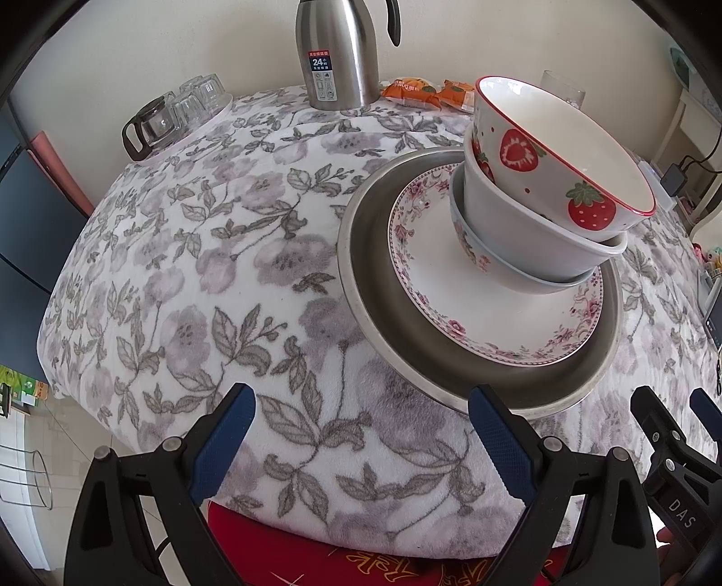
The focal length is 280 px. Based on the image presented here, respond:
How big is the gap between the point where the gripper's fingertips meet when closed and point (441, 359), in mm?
50

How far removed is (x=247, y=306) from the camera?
0.780 ft

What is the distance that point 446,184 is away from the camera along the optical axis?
21.7 centimetres

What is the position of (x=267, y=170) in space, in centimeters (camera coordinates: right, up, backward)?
(-12.0, 18.2, -31.4)

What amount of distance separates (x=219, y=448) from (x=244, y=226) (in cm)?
25.8

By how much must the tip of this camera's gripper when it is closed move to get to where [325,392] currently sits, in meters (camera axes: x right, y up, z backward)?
(-0.026, -0.027, -0.071)

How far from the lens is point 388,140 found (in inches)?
12.36

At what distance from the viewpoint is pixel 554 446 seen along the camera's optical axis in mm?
63

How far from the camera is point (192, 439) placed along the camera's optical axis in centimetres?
6.9

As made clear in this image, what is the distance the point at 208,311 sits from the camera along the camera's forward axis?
0.787ft

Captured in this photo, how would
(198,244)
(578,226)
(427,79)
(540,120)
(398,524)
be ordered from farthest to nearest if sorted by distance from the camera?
(427,79) > (198,244) > (398,524) > (540,120) > (578,226)

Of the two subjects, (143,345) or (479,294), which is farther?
(143,345)

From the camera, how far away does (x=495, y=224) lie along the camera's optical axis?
121 mm

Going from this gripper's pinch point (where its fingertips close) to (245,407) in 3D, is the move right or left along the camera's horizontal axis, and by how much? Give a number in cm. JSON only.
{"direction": "left", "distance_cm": 4.7}

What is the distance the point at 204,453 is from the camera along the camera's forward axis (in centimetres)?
6.6

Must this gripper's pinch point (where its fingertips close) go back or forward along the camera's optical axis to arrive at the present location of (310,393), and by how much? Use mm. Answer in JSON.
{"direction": "forward", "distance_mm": 72}

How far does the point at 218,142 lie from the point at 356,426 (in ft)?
1.61

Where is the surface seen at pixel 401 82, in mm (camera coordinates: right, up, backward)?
(67, 367, -332)

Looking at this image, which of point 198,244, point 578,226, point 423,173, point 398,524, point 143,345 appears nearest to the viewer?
point 578,226

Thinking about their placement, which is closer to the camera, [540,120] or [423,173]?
[540,120]

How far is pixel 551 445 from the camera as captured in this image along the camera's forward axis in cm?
6.3

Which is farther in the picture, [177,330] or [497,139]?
[177,330]

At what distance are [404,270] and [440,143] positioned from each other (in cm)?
24.7

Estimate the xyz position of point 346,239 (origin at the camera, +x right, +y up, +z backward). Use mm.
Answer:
(-9, 48, -183)

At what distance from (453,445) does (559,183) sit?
0.583ft

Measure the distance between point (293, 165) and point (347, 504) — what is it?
0.36 metres

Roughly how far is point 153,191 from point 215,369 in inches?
14.39
